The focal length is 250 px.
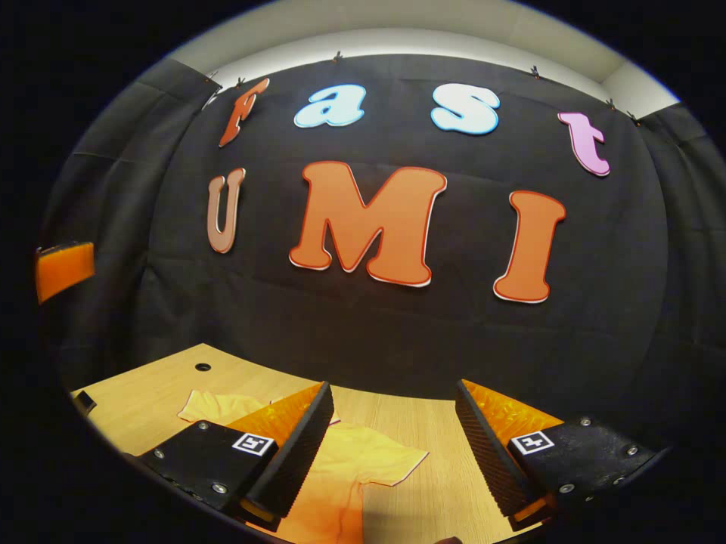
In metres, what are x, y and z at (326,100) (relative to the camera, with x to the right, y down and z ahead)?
(-0.143, -0.638, 0.598)

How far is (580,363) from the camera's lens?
1.487 ft

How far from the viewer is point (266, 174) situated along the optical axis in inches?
24.48

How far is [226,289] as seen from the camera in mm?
678

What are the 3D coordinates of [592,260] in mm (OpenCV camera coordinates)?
(603, -42, 427)

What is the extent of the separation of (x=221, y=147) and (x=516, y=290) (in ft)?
3.502

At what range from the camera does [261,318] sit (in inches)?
26.03

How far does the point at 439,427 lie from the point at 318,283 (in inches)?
19.64

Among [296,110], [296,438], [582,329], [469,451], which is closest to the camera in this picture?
[296,438]

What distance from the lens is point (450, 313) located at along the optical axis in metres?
0.536

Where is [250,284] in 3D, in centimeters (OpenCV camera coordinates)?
(-32.9, 3.9, 65.4)

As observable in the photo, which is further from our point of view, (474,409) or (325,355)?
(325,355)

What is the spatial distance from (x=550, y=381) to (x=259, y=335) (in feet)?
2.959

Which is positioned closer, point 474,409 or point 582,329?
point 474,409

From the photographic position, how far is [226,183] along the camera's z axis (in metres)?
0.652

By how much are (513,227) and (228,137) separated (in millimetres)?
980

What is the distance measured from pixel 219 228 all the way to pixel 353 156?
477 millimetres

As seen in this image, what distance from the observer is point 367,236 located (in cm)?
55.2

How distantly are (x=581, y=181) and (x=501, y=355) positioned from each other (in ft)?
1.994

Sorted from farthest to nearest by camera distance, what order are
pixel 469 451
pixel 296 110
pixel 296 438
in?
pixel 296 110
pixel 469 451
pixel 296 438

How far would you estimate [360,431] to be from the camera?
0.419m

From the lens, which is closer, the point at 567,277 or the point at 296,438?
the point at 296,438

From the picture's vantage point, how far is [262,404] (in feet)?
1.522
